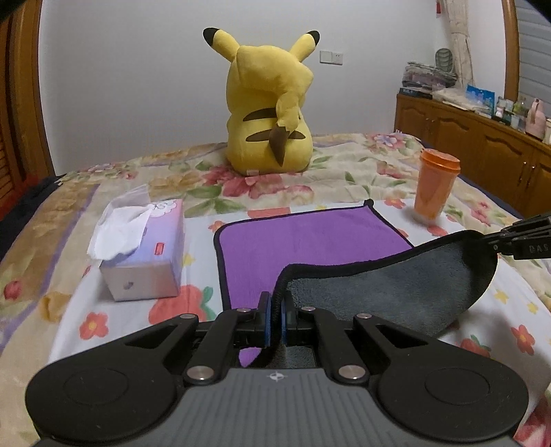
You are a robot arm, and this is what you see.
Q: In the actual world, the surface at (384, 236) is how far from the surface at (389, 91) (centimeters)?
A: Around 174.8 cm
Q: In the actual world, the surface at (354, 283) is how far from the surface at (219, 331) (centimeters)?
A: Around 12.0 cm
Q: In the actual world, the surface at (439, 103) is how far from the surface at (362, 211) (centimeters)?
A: Around 142.9 cm
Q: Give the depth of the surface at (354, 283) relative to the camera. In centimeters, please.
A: Around 17.7 cm
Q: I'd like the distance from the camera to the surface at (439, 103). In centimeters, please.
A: Around 123.1 cm
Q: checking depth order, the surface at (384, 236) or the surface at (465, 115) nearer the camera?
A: The surface at (384, 236)
